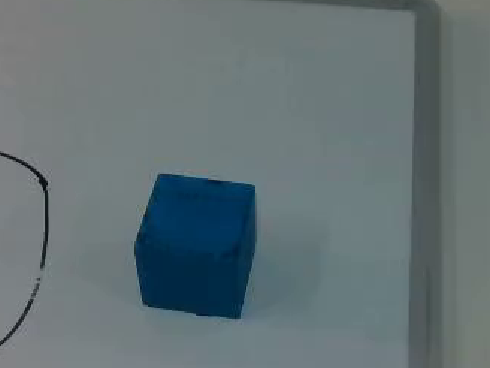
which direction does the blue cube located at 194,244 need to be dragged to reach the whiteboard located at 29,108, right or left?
left
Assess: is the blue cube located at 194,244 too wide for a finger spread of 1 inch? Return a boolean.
true
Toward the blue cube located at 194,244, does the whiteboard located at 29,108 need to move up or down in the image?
down
